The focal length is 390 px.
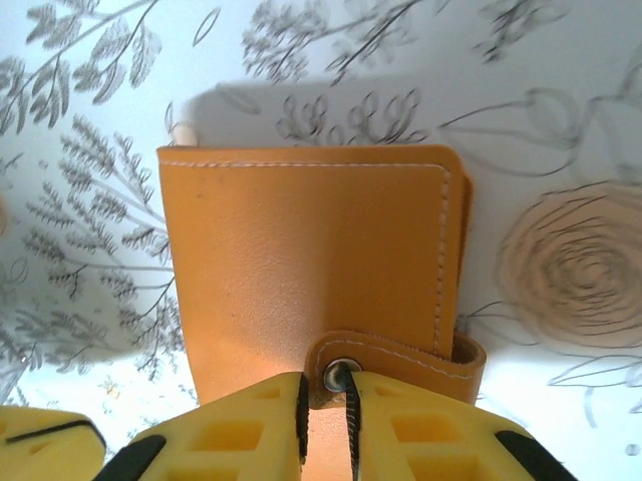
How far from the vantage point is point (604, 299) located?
0.08 meters

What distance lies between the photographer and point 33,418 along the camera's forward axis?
127 mm

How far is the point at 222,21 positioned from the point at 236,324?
0.256 ft

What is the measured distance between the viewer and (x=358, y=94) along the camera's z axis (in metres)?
0.09

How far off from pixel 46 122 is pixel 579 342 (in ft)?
0.56

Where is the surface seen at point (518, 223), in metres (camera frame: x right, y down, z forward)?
(0.042, -0.004, 0.085)

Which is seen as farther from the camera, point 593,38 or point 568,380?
point 568,380

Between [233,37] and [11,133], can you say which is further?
[11,133]

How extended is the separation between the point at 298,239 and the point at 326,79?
1.48 inches

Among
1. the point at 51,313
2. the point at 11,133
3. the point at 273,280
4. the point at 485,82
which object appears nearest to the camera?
the point at 485,82

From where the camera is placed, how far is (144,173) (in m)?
0.12

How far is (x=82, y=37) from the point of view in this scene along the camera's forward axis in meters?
0.11

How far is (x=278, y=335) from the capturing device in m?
0.10

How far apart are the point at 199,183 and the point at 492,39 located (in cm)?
7.2

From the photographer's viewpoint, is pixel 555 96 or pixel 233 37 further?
pixel 233 37

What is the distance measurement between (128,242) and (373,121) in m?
0.10

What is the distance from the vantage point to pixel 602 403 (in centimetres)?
9.1

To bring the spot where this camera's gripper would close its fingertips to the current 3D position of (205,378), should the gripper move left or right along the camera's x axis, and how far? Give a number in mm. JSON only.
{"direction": "left", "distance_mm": 38}

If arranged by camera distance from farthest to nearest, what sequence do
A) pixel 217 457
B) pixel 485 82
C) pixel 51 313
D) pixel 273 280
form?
pixel 51 313 → pixel 273 280 → pixel 485 82 → pixel 217 457

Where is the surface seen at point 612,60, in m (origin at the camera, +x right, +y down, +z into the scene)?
(0.051, -0.032, 0.069)

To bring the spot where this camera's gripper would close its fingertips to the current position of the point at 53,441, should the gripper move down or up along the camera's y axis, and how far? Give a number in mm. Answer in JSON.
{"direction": "down", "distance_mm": 26}

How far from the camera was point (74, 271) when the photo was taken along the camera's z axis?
157 mm

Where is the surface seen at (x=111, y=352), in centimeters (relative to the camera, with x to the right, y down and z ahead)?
(-9.1, 4.8, 16.7)

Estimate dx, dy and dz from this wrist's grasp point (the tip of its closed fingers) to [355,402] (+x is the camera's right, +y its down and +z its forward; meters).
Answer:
(0.005, -0.003, -0.015)

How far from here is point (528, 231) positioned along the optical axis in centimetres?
8.4

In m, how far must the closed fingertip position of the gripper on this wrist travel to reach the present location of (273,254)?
0.04
